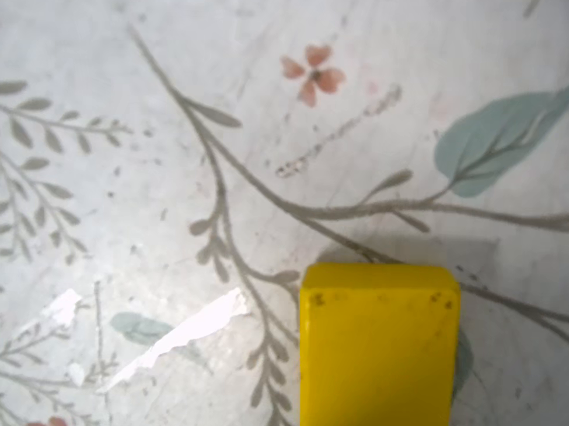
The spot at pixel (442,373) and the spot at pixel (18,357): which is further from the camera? spot at pixel (18,357)
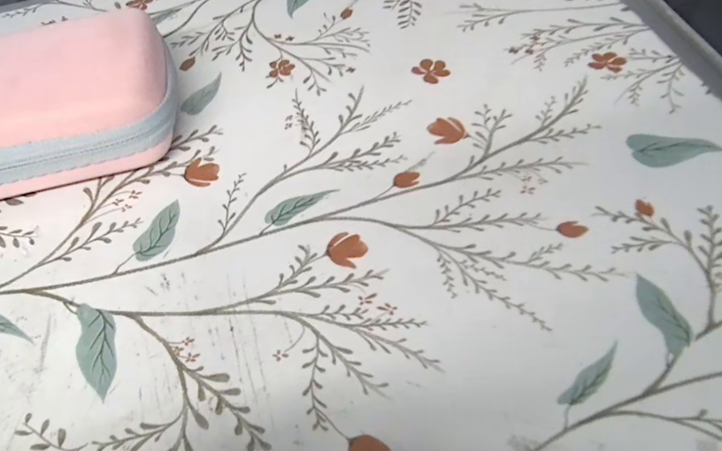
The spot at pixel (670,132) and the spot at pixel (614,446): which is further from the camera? spot at pixel (670,132)
